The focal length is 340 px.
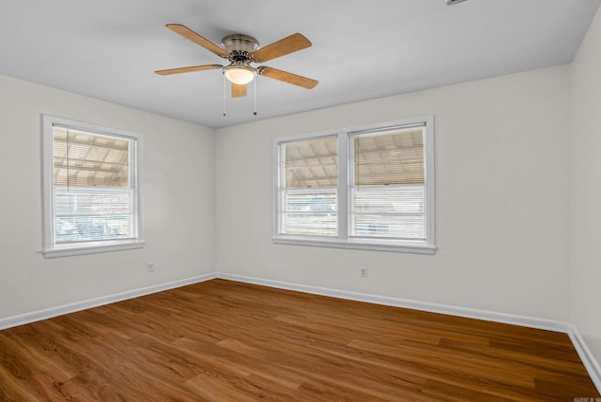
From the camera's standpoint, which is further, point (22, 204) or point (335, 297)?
point (335, 297)

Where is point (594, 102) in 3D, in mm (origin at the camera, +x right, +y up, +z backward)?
(2042, 681, -2356)

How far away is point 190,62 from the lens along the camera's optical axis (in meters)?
3.06

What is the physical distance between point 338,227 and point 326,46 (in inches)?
91.3

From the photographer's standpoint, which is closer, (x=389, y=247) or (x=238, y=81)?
(x=238, y=81)

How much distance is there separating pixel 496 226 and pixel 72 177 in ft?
15.4

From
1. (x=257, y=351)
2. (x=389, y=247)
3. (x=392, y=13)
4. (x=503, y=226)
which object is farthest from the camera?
(x=389, y=247)

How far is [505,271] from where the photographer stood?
3.38 metres

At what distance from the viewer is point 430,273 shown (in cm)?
379

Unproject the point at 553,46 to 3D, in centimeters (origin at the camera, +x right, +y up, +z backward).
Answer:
(207, 126, -278)

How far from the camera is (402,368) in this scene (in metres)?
2.48

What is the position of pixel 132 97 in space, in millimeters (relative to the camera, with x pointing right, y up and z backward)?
(-2002, 1235, -4039)

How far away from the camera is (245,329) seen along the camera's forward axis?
3.29 m

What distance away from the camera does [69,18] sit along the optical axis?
7.75ft

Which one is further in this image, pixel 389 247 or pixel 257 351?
pixel 389 247

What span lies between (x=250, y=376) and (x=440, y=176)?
2.77 meters

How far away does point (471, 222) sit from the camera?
3.56 metres

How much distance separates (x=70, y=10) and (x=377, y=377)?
3246mm

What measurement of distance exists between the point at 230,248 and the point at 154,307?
5.46ft

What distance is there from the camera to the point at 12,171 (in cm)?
344

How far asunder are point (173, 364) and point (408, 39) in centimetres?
308

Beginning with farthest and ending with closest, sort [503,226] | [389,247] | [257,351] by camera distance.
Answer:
[389,247] → [503,226] → [257,351]

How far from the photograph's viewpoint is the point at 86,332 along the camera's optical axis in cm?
320
